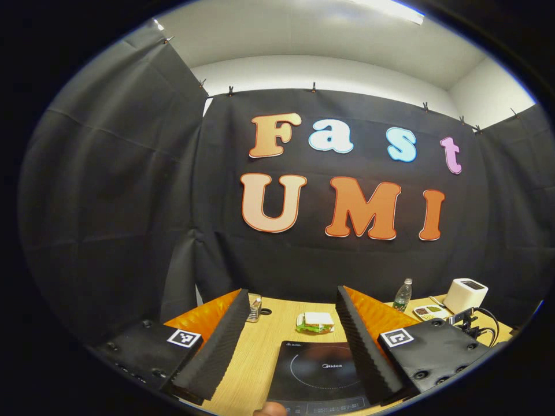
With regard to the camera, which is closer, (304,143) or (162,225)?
(162,225)

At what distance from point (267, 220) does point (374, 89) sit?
5.161 feet

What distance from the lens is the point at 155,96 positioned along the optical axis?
54.7cm

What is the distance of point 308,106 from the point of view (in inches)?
35.92

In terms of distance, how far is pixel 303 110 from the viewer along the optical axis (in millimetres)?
918

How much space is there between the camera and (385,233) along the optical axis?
78.1cm

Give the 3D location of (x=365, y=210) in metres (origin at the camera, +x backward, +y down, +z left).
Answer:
(-0.810, 0.011, -0.419)

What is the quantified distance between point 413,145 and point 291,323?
1157mm

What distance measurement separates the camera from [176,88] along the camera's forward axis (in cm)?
66.6

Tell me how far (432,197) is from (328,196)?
0.59 meters

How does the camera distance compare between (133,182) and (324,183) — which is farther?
(324,183)

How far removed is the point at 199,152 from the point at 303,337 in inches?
45.23

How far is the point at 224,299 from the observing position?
123 mm

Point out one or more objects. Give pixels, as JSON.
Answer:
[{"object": "cooktop", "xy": [319, 375]}]

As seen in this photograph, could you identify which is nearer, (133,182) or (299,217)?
(133,182)

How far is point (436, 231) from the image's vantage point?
27.79 inches

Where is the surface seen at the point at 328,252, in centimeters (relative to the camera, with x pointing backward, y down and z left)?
(-84.1, 24.2, -24.4)

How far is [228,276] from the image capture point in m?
0.97
